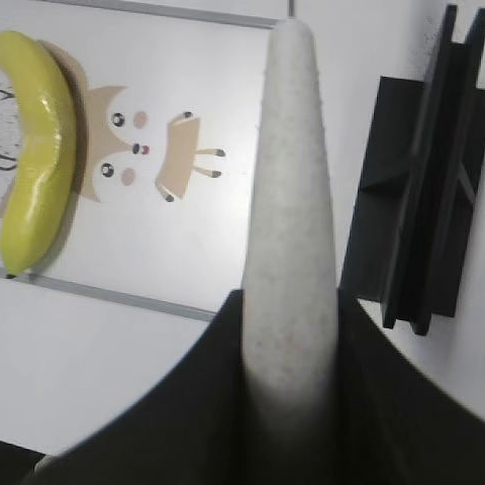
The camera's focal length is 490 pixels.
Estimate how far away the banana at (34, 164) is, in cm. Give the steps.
Actual span ≈ 15.8 cm
Endpoints: (15, 32), (47, 250)
Span in the image = √((47 − 15)² + (250 − 32)²) = 220 px
Distance = focal length × actual span / span in the image = 490 × 15.8 / 220 = 35.2 cm
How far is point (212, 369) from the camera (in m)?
0.084
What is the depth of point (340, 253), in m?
0.349
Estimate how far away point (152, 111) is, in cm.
36.7
